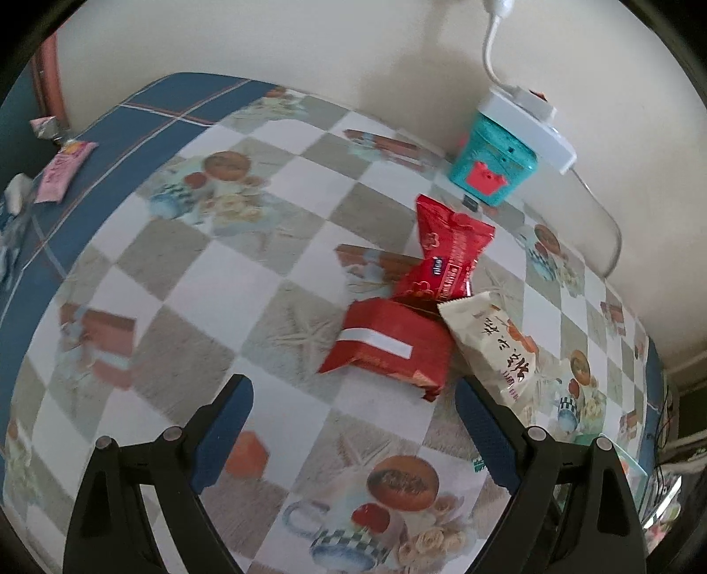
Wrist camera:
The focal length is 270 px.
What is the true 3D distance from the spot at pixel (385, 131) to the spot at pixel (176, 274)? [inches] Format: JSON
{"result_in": 11.3}

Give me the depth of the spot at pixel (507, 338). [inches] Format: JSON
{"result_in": 6.5}

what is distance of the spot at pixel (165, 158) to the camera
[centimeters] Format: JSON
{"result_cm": 20.2}

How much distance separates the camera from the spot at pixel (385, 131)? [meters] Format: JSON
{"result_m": 0.290}

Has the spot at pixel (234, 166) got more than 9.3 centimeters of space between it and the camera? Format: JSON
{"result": true}

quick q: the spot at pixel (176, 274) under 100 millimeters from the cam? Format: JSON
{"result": false}

